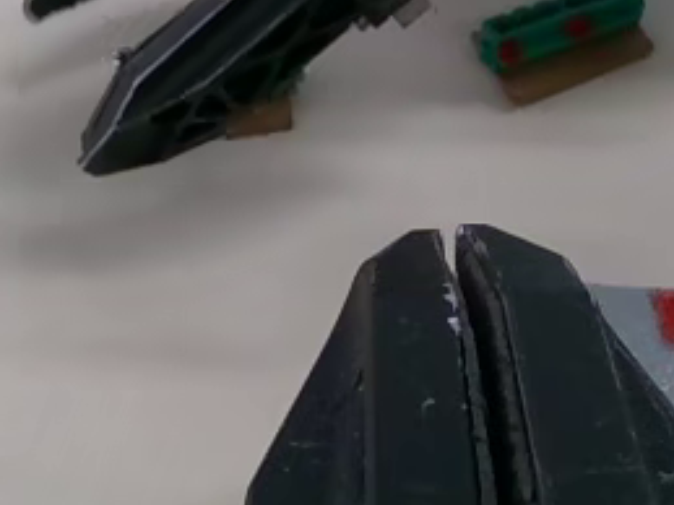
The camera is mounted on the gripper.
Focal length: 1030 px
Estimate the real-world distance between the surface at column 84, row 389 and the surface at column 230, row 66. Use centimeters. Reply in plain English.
About 8.3 centimetres.
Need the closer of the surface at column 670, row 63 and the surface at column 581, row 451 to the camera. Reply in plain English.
The surface at column 581, row 451 is closer.
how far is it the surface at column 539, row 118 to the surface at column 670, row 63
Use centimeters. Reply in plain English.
About 4.1 centimetres, straight-line.
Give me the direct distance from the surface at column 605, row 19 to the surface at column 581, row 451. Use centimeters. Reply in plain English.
Approximately 22.7 centimetres.
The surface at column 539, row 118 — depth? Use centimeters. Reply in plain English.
26.7 centimetres from the camera.
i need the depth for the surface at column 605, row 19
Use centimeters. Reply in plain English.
Somewhere near 27.1 centimetres.
